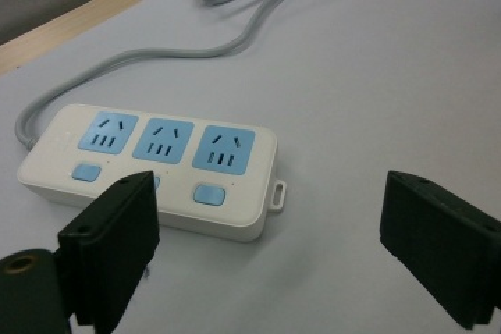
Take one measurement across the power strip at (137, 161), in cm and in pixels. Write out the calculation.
Actual size: about 17.6 cm
Edges: (37, 141), (285, 191)
Size in pixels = sqrt((285 - 37)^2 + (191 - 141)^2) = 253 px
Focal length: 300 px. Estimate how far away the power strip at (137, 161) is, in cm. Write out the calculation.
Distance from the camera = focal length * actual size / size in pixels = 300 * 17.6 / 253 = 20.9 cm
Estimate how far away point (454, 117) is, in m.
0.23
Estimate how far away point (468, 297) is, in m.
0.07
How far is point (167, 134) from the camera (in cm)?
20.3
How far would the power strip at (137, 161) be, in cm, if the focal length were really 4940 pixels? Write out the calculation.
Distance from the camera = focal length * actual size / size in pixels = 4940 * 17.6 / 253 = 343.7 cm
